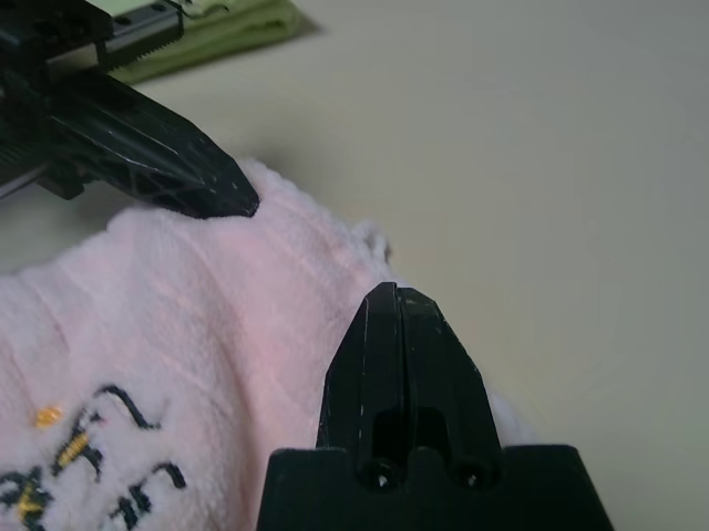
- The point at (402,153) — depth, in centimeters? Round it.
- I'd estimate 24 centimeters.
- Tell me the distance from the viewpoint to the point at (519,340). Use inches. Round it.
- Maybe 6 inches.
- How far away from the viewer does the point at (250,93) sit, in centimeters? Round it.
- It's 29 centimeters away.
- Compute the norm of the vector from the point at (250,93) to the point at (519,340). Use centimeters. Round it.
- Roughly 23 centimeters.
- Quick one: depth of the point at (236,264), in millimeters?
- Looks like 137 millimeters.
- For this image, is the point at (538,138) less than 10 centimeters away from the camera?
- No.
